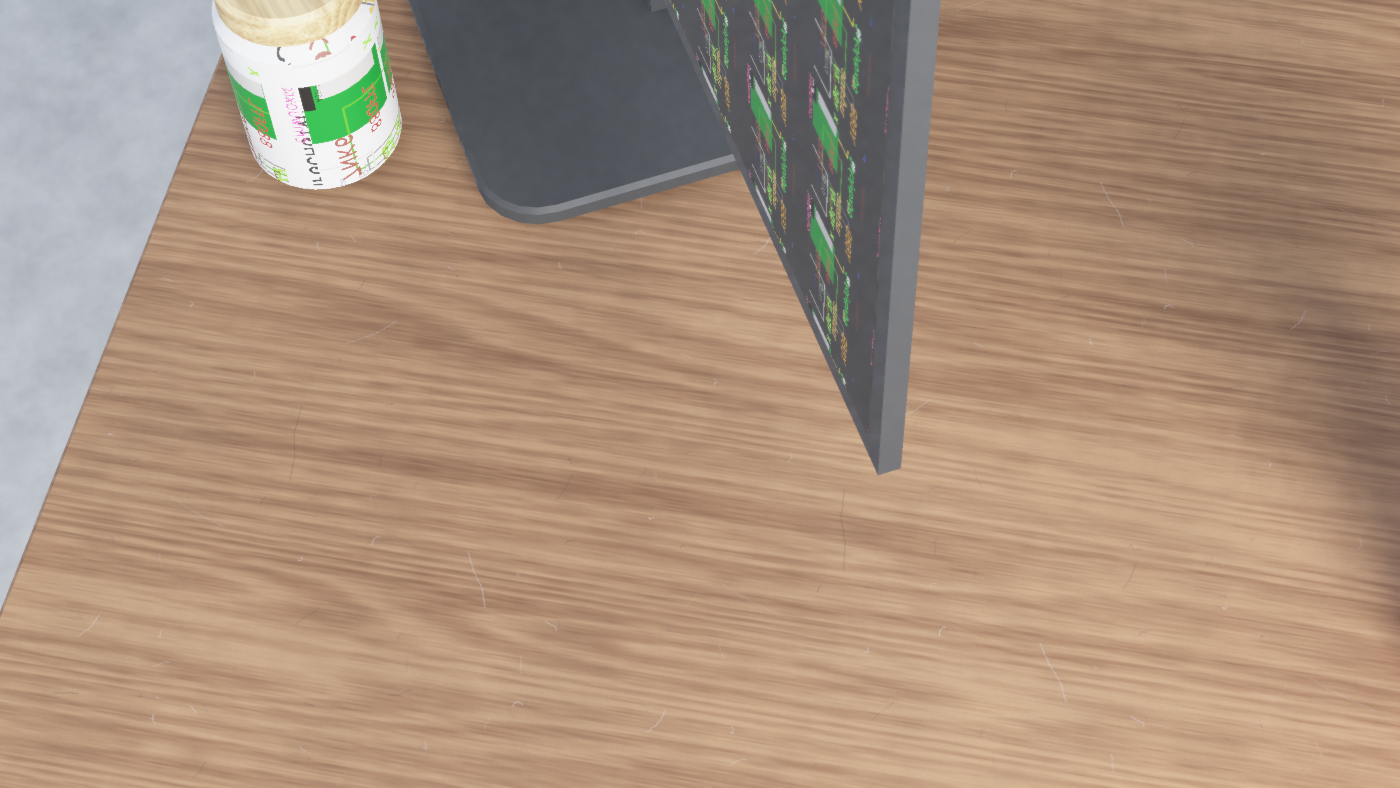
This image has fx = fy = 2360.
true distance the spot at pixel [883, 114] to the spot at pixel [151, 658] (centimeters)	35
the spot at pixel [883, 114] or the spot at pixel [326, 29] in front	spot at pixel [883, 114]
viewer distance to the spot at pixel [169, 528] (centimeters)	85
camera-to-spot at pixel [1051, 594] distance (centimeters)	82
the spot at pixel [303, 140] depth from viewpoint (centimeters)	89
